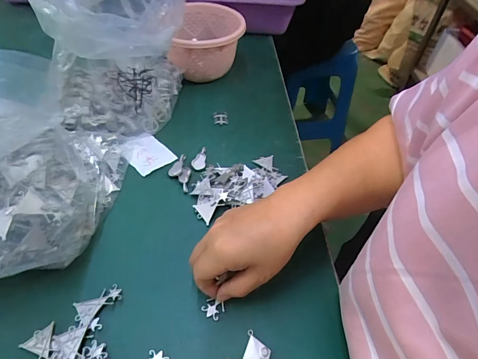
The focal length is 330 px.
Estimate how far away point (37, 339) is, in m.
0.29
